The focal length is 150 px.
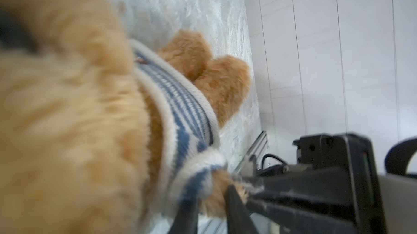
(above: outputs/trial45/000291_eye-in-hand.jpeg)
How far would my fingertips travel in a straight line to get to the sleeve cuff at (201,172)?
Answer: Approx. 0.8 inches.
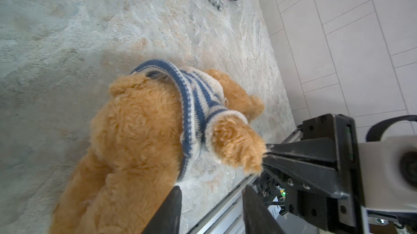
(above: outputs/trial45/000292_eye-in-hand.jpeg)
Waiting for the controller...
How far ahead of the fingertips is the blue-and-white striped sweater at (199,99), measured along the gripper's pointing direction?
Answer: Approx. 3.1 inches.
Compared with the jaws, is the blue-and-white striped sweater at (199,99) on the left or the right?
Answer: Left.
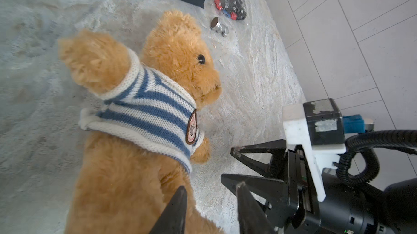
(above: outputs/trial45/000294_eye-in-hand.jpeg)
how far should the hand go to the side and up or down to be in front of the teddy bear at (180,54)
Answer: 1.4 inches left, 2.2 inches up.
